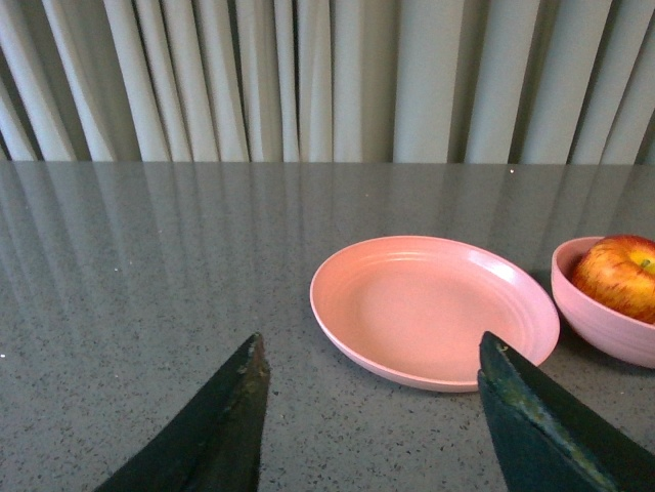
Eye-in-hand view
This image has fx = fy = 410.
| end effector lateral offset to the apple | Right 206 mm |
| the plate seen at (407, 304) along-axis offset from fingertips | 207 mm |
| TCP move to the bowl seen at (626, 338) (L/R, U/D, F/B) | Right 186 mm, down 111 mm and forward 122 mm |
| end effector approach distance the apple | 176 mm |
| required lateral move for the plate | Right |
